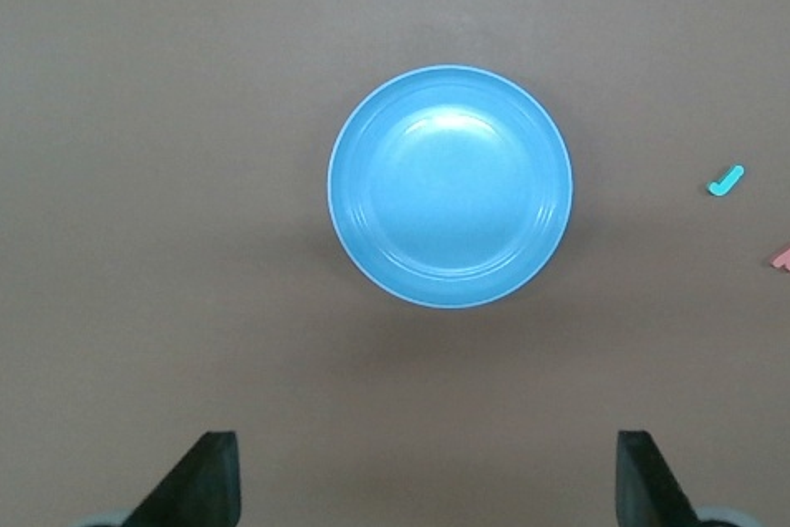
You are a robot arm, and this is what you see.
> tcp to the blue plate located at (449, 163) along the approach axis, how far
378 millimeters.
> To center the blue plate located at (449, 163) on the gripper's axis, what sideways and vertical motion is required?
8 millimeters left; 62 millimeters up.
